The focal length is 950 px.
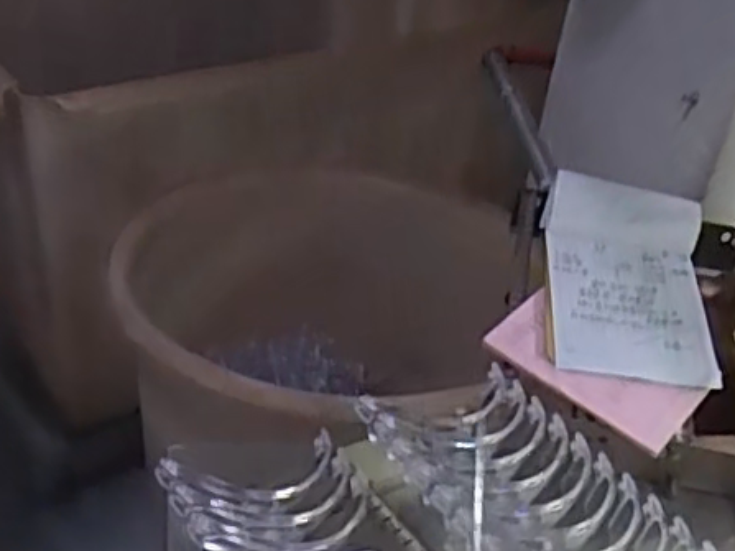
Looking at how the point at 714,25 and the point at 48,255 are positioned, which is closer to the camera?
the point at 714,25

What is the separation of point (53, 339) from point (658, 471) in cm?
136.3

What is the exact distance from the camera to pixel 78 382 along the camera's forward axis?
1.908m

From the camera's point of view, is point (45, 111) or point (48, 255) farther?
point (48, 255)

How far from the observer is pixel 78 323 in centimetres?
180.2

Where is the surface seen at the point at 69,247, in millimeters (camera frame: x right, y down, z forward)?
(-522, -49, 1650)

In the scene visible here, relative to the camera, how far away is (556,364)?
0.842 meters

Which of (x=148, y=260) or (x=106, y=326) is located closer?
(x=148, y=260)

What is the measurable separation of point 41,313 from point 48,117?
566mm

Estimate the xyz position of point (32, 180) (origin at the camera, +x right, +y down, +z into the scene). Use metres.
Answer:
(-0.564, -0.160, 1.582)

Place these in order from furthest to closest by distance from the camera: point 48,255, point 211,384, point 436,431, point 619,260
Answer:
point 48,255 → point 211,384 → point 619,260 → point 436,431

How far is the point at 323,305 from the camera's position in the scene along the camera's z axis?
1748 millimetres

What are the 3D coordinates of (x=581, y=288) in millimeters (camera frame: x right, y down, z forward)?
(204, 13, 911)

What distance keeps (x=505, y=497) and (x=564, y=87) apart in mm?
1074

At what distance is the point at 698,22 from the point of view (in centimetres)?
140.9

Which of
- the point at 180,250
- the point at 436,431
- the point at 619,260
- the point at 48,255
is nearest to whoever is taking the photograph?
the point at 436,431

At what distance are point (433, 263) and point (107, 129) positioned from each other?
635 millimetres

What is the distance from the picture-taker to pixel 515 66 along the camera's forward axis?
1638 millimetres

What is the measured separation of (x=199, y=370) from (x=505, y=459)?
0.472 metres

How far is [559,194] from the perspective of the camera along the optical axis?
990mm

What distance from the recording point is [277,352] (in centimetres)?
164.6

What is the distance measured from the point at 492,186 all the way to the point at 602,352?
0.992 meters

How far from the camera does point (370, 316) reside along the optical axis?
5.808 feet
